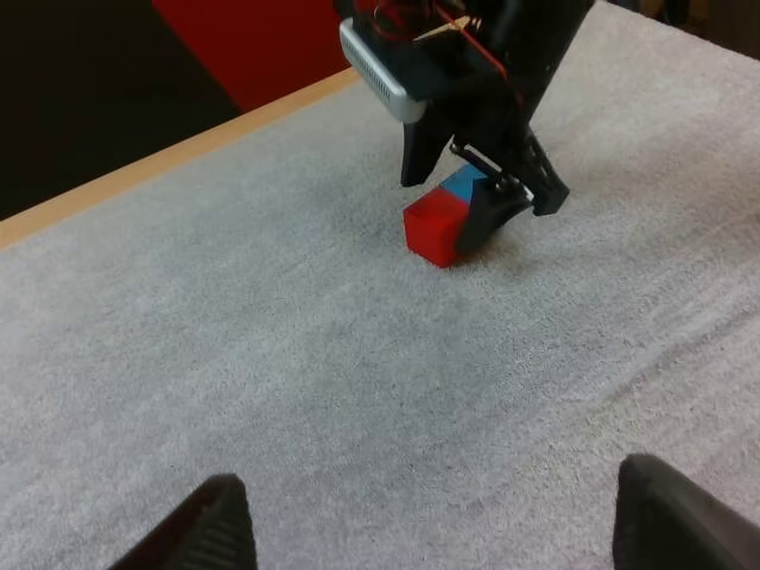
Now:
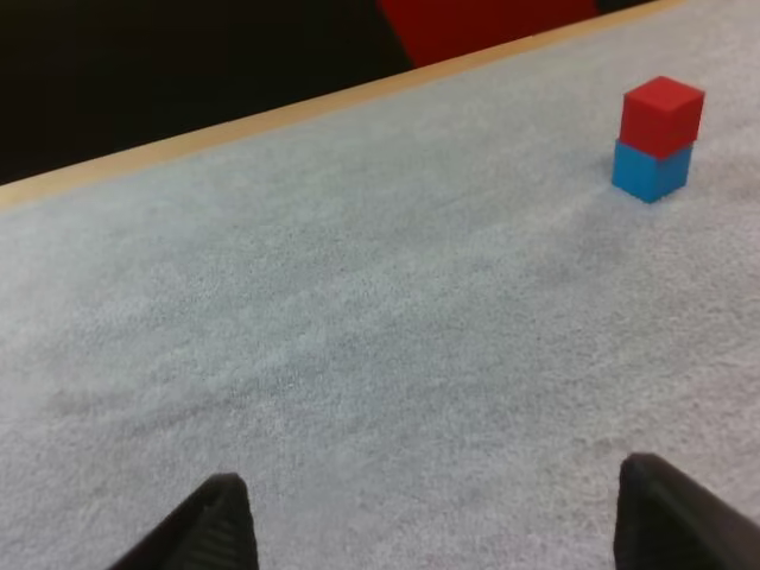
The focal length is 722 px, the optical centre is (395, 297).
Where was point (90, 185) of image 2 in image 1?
out of view
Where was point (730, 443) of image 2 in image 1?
[586, 480]
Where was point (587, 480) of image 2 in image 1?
[467, 546]
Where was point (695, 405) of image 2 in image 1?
[550, 447]
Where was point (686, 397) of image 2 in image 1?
[541, 440]
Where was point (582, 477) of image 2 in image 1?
[462, 544]
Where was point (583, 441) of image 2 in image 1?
[457, 505]
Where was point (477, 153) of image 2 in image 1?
[311, 209]
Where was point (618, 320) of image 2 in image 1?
[470, 370]
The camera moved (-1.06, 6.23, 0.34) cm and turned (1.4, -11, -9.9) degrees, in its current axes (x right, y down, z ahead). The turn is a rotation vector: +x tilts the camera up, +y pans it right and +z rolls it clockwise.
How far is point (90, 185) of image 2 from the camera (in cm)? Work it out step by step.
Match in image 1: out of view, so can't triangulate
Depth by eye ≈ 66.9 cm
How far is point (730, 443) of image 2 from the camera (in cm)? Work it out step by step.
Match in image 1: (586, 480)
Lens distortion: small
Corrected for the turn = (586, 480) rotated by (-1.4, 11, 9.9) degrees = (706, 557)
Parallax in y = 557 − 443 = 114 px
Pixels from centre = 557 − 297 = 260 px
Depth = (focal length × move down − pixels from centre × move ahead) / parallax = (722 × 6.23 − 260 × 0.34) / 114 = (4498.06 − 88.4) / 114 = 4409.66 / 114 = 38.7 cm
